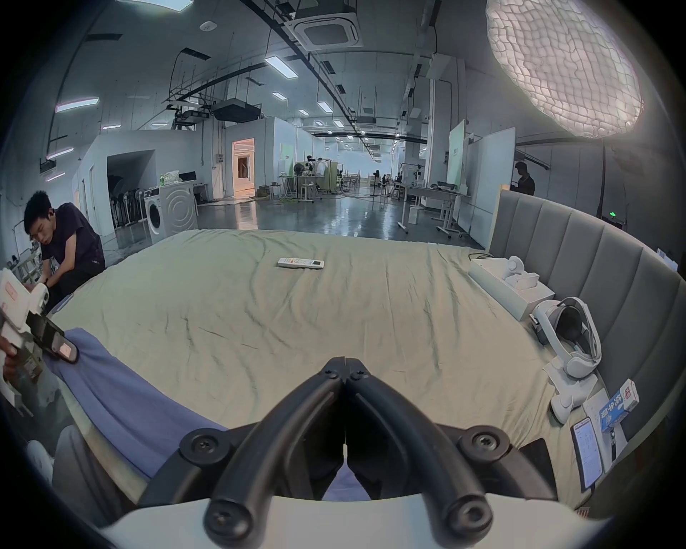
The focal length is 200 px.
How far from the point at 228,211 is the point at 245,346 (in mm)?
5350

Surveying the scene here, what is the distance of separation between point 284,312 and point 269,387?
200mm

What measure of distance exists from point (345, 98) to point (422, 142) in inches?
127.98

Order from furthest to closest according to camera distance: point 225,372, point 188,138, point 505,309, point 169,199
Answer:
1. point 188,138
2. point 169,199
3. point 505,309
4. point 225,372

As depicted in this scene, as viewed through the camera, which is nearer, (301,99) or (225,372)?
(225,372)

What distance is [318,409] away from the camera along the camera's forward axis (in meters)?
0.06

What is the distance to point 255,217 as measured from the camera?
3.96 meters

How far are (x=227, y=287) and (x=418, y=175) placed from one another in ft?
23.24

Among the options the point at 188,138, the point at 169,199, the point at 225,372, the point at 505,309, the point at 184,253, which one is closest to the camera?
the point at 225,372

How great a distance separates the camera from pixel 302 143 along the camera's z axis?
20.954ft

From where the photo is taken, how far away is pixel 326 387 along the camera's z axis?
0.236ft

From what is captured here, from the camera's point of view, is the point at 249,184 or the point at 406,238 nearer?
the point at 406,238

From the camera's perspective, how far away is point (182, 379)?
0.26 meters

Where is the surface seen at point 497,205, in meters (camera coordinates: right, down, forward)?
(0.814, -0.364, 0.833)

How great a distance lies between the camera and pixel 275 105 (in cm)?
546.6

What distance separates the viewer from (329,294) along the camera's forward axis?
1.765 feet

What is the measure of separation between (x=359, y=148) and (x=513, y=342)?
7.37 m

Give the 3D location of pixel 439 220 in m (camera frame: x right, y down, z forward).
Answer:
(2.195, -1.231, 4.207)

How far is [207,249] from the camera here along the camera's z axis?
0.80 meters

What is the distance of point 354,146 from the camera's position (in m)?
6.17

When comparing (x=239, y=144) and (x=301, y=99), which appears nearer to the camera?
(x=301, y=99)

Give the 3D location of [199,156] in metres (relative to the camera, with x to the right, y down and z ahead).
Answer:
(-5.186, -4.282, 5.371)

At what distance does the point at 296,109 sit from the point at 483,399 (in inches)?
341.07
